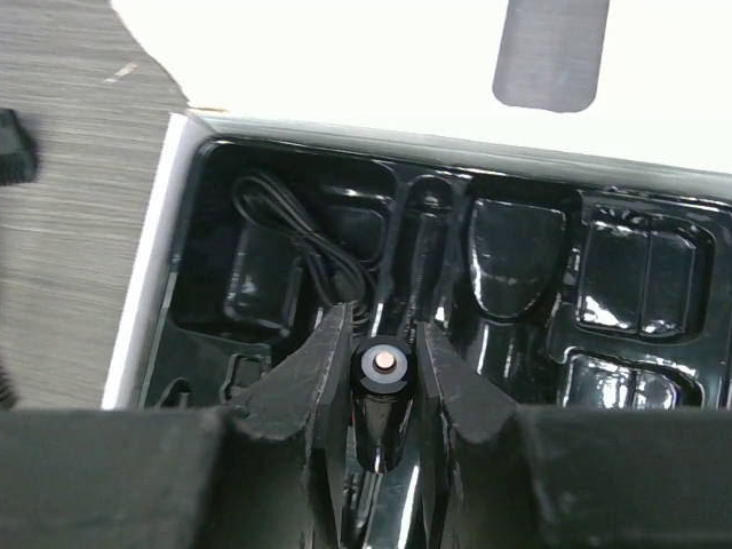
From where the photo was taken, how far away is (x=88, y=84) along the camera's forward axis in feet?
1.122

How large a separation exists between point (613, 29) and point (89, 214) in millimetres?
317

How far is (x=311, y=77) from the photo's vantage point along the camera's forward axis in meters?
0.236

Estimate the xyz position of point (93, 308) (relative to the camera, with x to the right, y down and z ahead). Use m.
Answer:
(-0.170, 0.021, 0.319)

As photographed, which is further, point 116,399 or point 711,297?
point 116,399

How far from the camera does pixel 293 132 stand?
0.794 ft

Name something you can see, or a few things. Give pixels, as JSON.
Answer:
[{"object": "coiled cable", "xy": [301, 246]}]

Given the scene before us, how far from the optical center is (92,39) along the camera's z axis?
1.137 ft

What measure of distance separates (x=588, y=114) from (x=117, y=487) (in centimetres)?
21.9

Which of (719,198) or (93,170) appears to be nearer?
(719,198)

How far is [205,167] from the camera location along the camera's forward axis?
0.824ft

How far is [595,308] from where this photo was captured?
202 mm

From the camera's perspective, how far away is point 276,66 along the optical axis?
0.241 meters

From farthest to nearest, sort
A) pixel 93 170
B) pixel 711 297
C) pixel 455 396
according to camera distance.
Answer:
pixel 93 170
pixel 711 297
pixel 455 396

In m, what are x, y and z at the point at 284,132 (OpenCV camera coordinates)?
(-0.039, -0.069, 0.244)

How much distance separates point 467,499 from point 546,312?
162mm

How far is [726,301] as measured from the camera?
0.605 feet

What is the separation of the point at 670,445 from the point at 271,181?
0.249 metres
